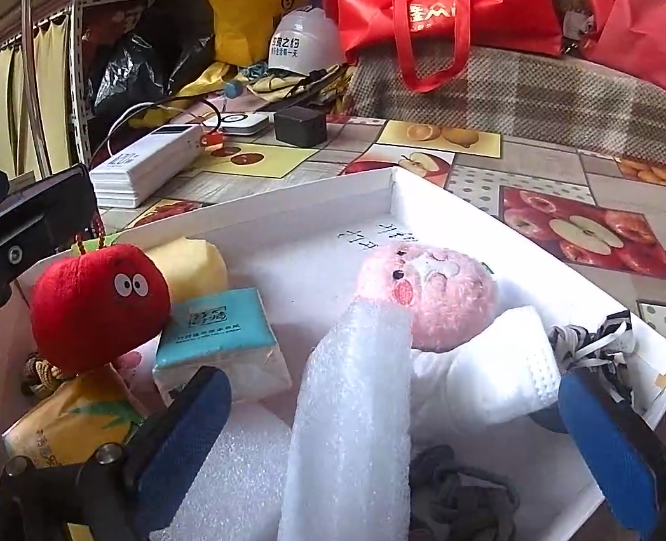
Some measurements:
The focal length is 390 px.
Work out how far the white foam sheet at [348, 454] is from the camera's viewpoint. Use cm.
Approx. 9.3 centimeters

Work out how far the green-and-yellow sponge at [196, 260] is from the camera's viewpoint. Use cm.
Approx. 21.9 centimeters

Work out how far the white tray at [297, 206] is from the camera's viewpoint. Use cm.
Approx. 27.8 centimeters

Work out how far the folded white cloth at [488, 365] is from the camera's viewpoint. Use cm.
Approx. 12.9 centimeters

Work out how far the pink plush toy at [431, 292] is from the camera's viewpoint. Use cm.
Approx. 17.7 centimeters

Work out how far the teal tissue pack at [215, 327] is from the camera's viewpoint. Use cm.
Approx. 15.5 centimeters

